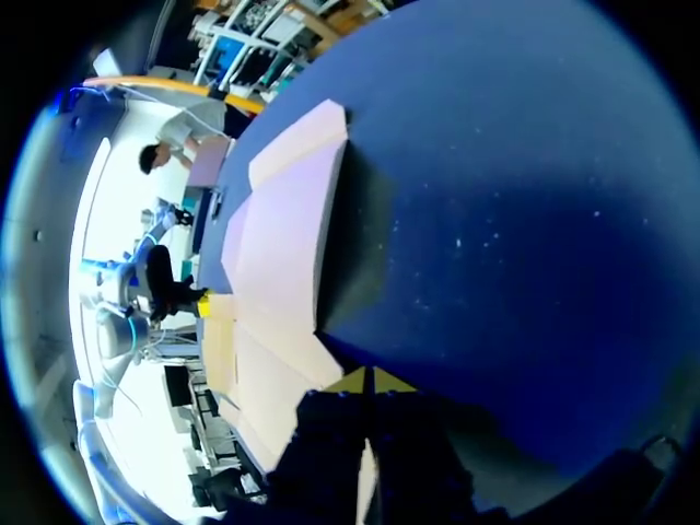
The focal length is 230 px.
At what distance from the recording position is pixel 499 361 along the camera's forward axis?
0.072 m

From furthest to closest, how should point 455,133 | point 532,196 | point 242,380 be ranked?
1. point 242,380
2. point 455,133
3. point 532,196

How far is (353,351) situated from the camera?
0.123 metres

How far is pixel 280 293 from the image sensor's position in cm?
18.2

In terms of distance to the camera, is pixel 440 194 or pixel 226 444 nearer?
pixel 440 194

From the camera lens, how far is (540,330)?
0.063 metres

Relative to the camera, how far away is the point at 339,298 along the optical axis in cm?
13.4

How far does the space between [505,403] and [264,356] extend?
20.7cm

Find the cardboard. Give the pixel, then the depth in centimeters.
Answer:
(283, 240), 18.6 centimeters

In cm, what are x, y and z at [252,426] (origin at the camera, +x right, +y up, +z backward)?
(-15.1, -19.4, -23.2)

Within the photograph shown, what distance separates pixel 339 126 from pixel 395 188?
0.268ft

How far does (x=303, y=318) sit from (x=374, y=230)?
0.263 feet

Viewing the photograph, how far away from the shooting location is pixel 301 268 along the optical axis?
16.2 cm

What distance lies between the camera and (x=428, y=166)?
0.101 metres

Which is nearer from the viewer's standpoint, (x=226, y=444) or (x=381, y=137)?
(x=381, y=137)

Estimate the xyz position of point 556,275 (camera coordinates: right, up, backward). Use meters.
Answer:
(0.068, 0.002, -0.061)

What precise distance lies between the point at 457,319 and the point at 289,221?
0.155 m

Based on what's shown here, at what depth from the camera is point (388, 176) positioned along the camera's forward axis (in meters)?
0.117
